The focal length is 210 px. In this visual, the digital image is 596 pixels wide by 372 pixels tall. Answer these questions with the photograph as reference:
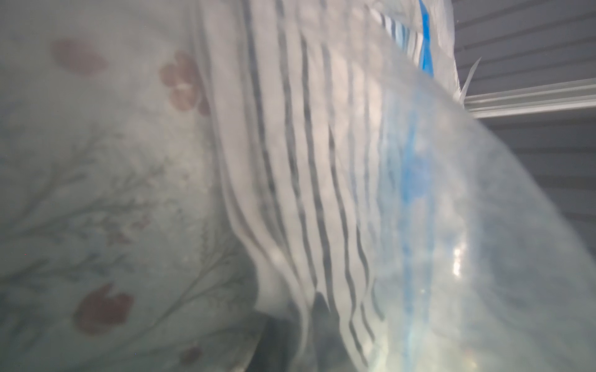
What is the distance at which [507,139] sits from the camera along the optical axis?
0.480 metres

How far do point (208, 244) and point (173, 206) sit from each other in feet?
0.054

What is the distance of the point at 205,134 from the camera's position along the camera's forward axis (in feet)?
0.213

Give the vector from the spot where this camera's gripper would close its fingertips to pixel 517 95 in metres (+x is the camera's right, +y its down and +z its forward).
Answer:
(0.485, -0.238, 0.364)

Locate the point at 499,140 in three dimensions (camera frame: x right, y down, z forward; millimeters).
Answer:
(472, -100, 489)

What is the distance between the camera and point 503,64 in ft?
1.303

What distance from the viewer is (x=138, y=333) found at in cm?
5.7

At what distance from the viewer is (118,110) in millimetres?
50

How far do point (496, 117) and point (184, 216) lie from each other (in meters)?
0.689

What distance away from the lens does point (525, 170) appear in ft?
1.474

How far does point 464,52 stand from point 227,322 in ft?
1.761

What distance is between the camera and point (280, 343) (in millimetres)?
68

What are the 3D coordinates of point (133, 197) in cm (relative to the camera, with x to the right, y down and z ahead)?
(-4.2, 0.3, 5.4)

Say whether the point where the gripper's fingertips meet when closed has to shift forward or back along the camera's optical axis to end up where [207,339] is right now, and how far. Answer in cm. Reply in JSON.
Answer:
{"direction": "back", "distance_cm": 2.3}

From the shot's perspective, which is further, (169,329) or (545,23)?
(545,23)

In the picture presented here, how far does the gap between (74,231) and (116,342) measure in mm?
29

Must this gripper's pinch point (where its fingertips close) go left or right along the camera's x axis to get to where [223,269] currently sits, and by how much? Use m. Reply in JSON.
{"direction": "left", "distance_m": 0.026}

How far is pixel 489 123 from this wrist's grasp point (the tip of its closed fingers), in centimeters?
65.0

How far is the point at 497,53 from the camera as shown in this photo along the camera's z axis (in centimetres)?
37.6

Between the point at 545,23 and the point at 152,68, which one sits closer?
the point at 152,68

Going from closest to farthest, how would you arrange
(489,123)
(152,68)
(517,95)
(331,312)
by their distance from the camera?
(152,68)
(331,312)
(517,95)
(489,123)

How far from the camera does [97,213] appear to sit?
0.160 feet

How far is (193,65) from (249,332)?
9.2 centimetres

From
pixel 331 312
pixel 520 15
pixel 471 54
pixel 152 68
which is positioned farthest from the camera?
pixel 471 54

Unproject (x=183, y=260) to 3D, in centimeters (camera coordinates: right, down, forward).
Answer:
(-3.5, 2.1, 6.4)

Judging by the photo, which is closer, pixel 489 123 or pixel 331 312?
pixel 331 312

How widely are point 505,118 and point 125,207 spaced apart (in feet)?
2.305
